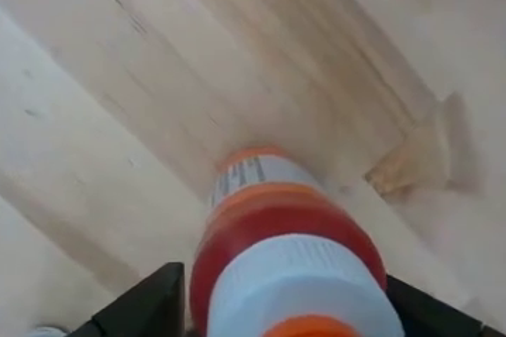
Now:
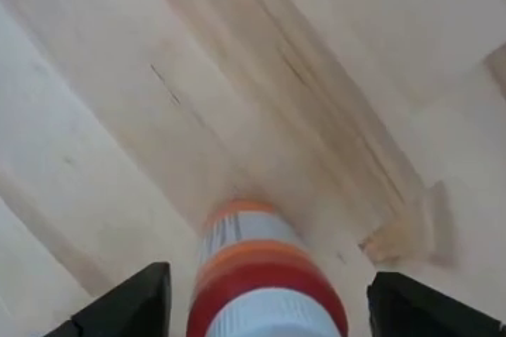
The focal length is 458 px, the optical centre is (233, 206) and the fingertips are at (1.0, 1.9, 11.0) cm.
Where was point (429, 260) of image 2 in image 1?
[445, 186]
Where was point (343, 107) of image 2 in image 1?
[334, 17]
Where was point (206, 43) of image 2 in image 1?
out of view
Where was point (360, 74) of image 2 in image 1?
out of view
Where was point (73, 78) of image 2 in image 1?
[19, 13]
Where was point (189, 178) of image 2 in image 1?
[169, 119]
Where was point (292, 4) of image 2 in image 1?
out of view
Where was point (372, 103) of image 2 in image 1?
[369, 8]
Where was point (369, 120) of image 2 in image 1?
[367, 29]
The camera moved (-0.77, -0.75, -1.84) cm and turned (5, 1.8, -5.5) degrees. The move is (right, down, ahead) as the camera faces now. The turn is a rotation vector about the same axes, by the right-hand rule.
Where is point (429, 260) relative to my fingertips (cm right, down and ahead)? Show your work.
In image 1: (445, 186)
Lens distortion: small
With the camera's turn undone = (445, 186) rotated by (-5, -1.8, 5.5) degrees = (427, 245)
Disparity in y = 245 - 260 = -15 px
Pixels from centre = 245 - 206 = 39 px
Depth = (focal length * move down - pixels from centre * move ahead) / disparity = (458 * (-0.75) - 39 * (-1.84)) / (-15) = (-343.5 - (-71.76)) / (-15) = -271.74 / (-15) = 18.1 cm
Right of the camera = (x - centre x) * depth / focal length = (429 - 233) * 18.1 / 458 = 7.7 cm
Down from the camera = (y - centre y) * depth / focal length = (260 - 206) * 18.1 / 458 = 2.1 cm
Offset = (right, down, depth) - fingertips = (7.7, 2.1, 18.1) - (1.0, 1.9, 11.0) = (6.7, 0.2, 7.1) cm
If I closed now, would that point be between the fingertips? no
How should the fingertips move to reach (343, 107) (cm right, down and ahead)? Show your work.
In image 1: (334, 17)
Lens distortion: small
With the camera's turn undone = (334, 17) rotated by (-5, -1.8, 5.5) degrees = (331, 73)
Disparity in y = 73 - 107 = -34 px
Pixels from centre = 73 - 206 = -133 px
Depth = (focal length * move down - pixels from centre * move ahead) / disparity = (458 * (-0.75) - (-133) * (-1.84)) / (-34) = (-343.5 - 244.72) / (-34) = -588.22 / (-34) = 17.3 cm
Right of the camera = (x - centre x) * depth / focal length = (343 - 233) * 17.3 / 458 = 4.2 cm
Down from the camera = (y - centre y) * depth / focal length = (107 - 206) * 17.3 / 458 = -3.7 cm
Offset = (right, down, depth) - fingertips = (4.2, -3.7, 17.3) - (1.0, 1.9, 11.0) = (3.2, -5.6, 6.3) cm
If I closed now, would that point be between the fingertips? no
